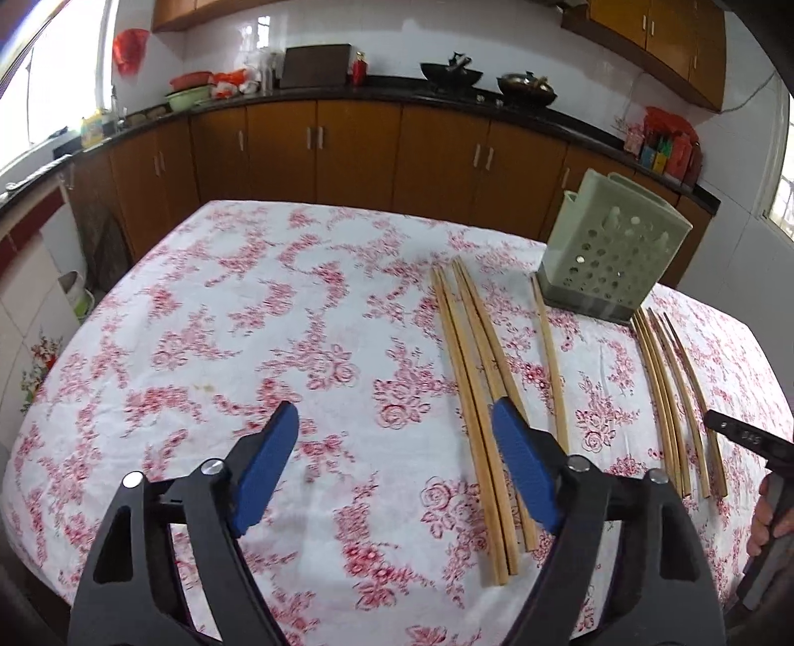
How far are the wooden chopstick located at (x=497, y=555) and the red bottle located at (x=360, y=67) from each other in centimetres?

Close to 192.8 cm.

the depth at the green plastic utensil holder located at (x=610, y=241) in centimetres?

Estimated at 21.9 cm.

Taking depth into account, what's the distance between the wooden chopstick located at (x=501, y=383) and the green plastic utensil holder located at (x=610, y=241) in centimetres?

It's about 16.7 cm.

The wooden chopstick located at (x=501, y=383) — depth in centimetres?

The depth is 20.5 cm.

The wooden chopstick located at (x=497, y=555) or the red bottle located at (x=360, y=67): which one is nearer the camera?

The wooden chopstick is closer to the camera.

